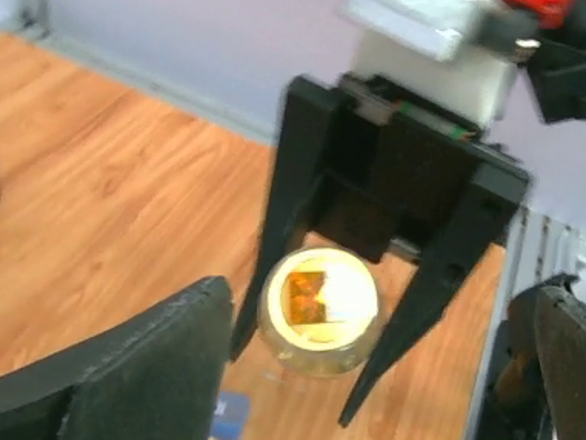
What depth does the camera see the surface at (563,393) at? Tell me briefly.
11.6 cm from the camera.
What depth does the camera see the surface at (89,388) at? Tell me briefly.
8.7 cm from the camera.
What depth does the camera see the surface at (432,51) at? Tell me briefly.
18.2 cm from the camera.
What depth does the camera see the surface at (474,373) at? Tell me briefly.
56.7 cm from the camera.
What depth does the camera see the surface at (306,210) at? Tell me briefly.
26.0 cm from the camera.
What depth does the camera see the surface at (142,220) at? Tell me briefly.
63.9 cm from the camera.
